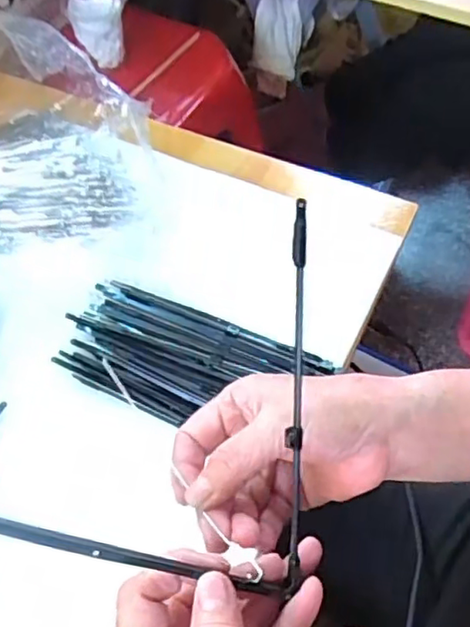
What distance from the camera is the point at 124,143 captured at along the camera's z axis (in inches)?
23.86

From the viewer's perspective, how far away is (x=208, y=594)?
0.786ft

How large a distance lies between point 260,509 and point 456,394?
0.122 metres

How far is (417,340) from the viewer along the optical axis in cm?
106.5

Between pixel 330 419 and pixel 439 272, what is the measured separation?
918mm

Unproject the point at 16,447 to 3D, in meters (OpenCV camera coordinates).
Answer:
(-0.148, 0.097, 0.431)

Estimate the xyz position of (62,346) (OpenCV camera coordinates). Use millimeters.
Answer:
(-127, 30, 477)

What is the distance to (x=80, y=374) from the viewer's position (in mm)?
462

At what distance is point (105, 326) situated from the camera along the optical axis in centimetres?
47.5

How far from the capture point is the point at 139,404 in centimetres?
44.1

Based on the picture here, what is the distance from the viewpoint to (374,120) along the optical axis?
0.924 m

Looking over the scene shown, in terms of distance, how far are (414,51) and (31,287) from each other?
0.669m

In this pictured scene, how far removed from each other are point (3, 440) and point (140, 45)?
0.520 meters

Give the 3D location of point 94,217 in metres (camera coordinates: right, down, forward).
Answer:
(-0.115, -0.074, 0.551)

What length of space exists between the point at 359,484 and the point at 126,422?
0.619 ft

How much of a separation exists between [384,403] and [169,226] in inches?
11.58

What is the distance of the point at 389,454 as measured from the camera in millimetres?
310

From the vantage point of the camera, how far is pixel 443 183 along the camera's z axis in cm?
124.5
